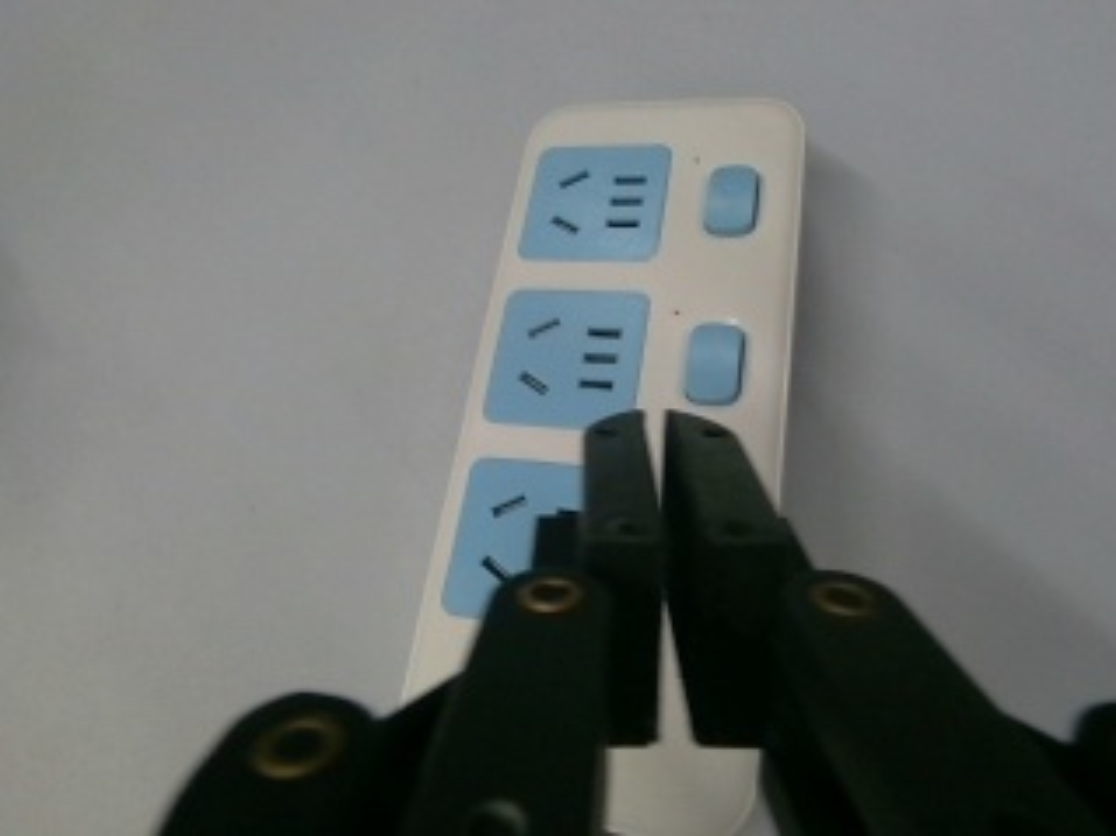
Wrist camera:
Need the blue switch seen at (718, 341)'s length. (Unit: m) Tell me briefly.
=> In real life, the blue switch seen at (718, 341) is about 0.018 m long.
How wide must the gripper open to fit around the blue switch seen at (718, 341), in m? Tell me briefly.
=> For the blue switch seen at (718, 341), the width is 0.012 m.
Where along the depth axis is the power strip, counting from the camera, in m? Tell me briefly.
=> The range from the camera to the power strip is 0.172 m.
